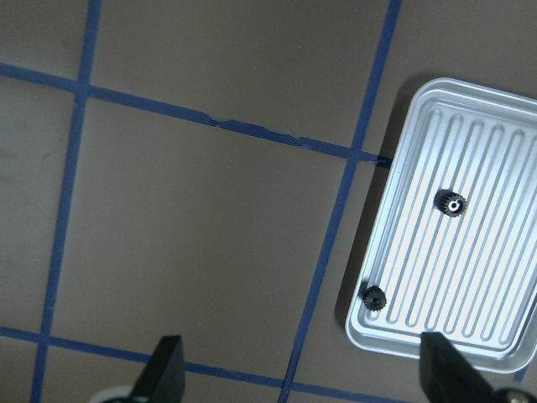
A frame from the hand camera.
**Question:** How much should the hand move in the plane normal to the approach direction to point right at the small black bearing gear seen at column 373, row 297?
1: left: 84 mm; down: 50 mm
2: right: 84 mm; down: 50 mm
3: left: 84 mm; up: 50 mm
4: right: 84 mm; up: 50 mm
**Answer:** 2

